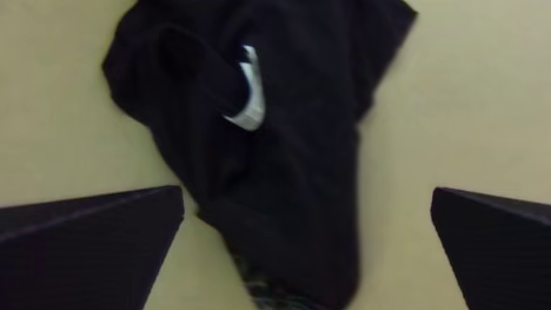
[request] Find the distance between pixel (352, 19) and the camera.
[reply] 28.1 cm
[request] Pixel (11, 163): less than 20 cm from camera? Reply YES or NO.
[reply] NO
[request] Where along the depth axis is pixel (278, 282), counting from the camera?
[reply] 24.1 cm
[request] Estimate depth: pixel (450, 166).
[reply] 28.2 cm
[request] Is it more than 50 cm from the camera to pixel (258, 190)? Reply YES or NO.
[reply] NO
